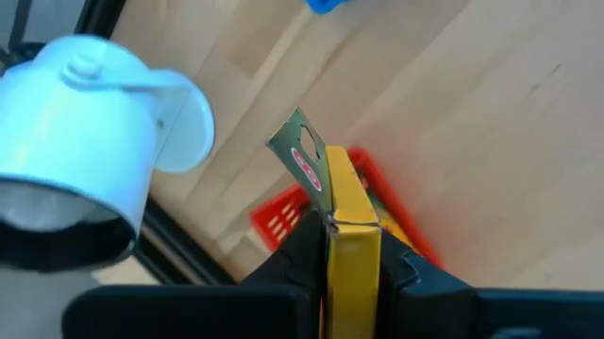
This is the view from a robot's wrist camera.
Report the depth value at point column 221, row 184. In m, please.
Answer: 0.320 meters
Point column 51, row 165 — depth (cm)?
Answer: 15.2 centimeters
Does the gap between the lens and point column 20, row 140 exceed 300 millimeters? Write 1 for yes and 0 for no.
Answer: 0
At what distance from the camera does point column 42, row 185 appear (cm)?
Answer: 14.8 centimeters
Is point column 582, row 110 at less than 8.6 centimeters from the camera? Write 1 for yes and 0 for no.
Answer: 0
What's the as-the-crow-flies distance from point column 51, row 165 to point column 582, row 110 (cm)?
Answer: 32.5 centimeters
